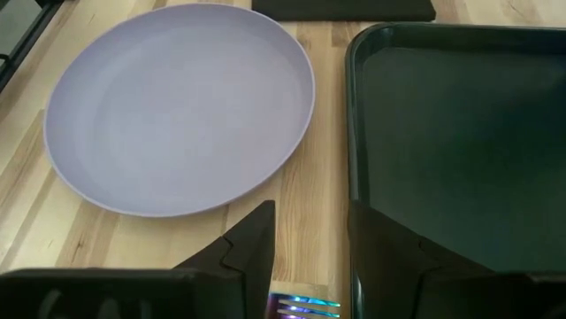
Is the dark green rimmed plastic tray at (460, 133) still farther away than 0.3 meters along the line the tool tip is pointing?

No

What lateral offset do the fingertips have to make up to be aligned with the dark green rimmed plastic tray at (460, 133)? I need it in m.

It's 0.161 meters right.

